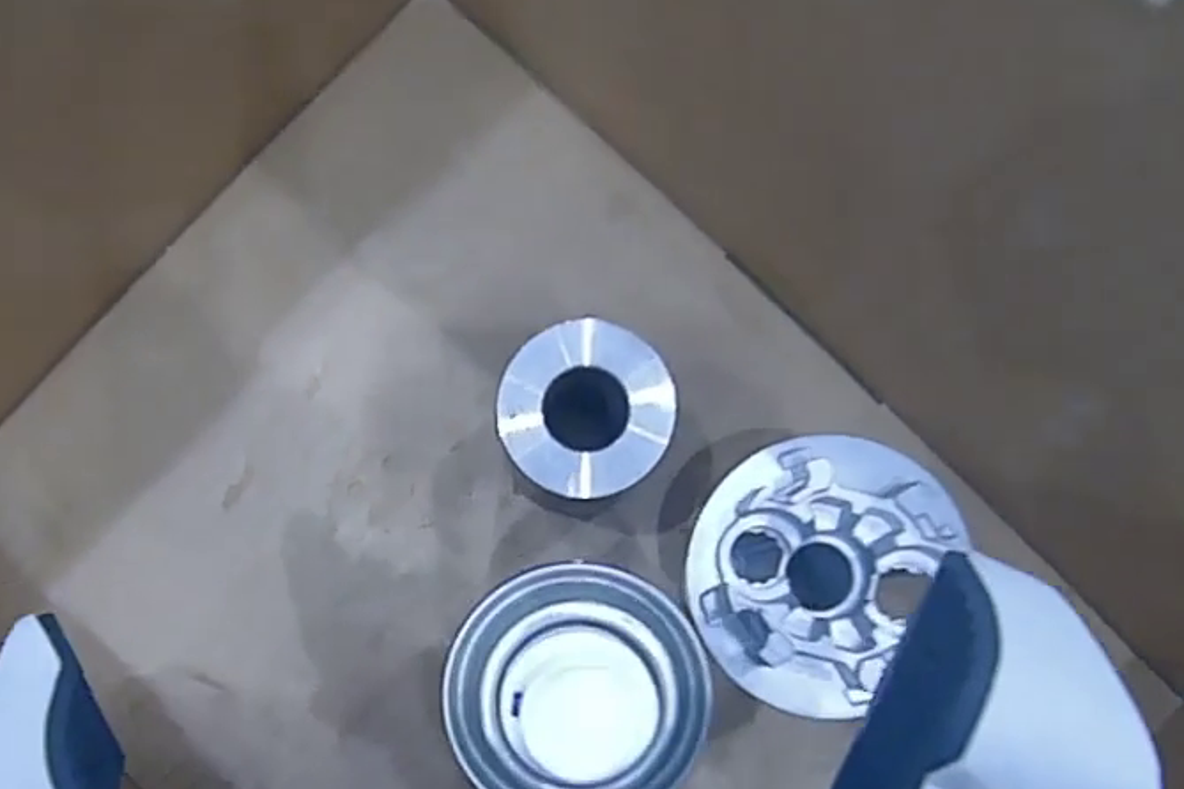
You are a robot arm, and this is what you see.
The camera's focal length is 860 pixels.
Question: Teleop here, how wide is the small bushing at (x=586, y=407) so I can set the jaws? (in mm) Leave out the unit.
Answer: 39

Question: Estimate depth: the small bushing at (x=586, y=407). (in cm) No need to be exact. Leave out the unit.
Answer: 19

